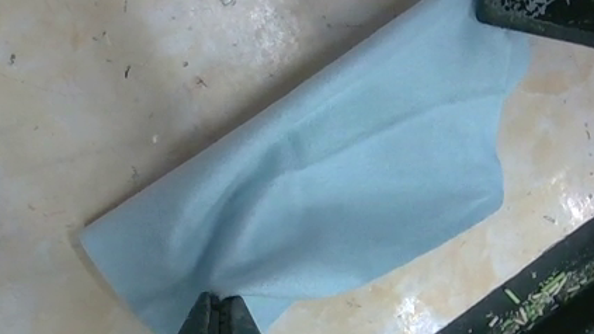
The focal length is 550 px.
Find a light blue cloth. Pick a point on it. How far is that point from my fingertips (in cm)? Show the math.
Where the fingertips would meet: pixel (222, 310), depth ≈ 14.9 cm
Light blue cloth: pixel (370, 164), depth ≈ 16.3 cm
Forward = object depth - fingertip depth = 16.3 - 14.9 = 1.4 cm
Right of the fingertips ≈ 4.4 cm
Down from the fingertips ≈ -4.1 cm
Total distance = √(forward² + right² + down²) = √(1.4² + 4.4² + (-4.1)²) = 6.2 cm
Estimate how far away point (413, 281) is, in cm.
18.7
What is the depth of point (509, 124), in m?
0.181
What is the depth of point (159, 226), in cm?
15.0
